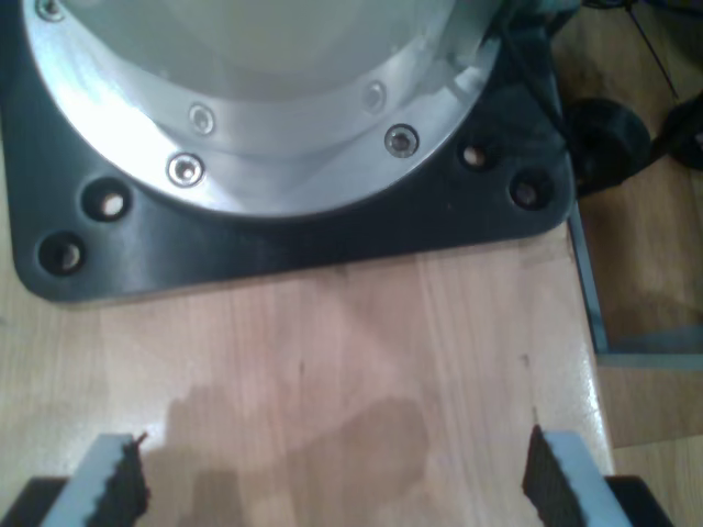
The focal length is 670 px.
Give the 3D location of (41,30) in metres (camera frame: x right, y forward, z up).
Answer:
(-0.077, 0.166, 0.059)

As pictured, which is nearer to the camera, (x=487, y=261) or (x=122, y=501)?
(x=122, y=501)

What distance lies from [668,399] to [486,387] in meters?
0.89

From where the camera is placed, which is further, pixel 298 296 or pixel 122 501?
pixel 298 296

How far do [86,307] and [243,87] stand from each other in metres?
0.10

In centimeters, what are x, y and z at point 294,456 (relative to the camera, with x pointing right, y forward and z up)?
(-1.5, 17.2, -4.8)

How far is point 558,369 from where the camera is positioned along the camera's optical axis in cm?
17.6

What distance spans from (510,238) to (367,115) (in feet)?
0.23

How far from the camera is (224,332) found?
0.17 m

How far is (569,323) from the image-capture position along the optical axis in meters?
0.18

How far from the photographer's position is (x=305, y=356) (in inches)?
6.88

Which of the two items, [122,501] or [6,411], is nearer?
[122,501]

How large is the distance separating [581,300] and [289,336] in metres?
0.08

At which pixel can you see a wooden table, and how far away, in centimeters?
(363, 362), 17.5 centimeters

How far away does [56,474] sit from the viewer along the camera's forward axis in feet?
0.55

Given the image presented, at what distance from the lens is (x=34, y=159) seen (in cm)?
17.3

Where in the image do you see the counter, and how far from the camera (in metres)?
(328, 351), 0.175 metres

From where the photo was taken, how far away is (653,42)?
1.06m

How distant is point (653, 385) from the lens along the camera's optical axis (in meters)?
0.95
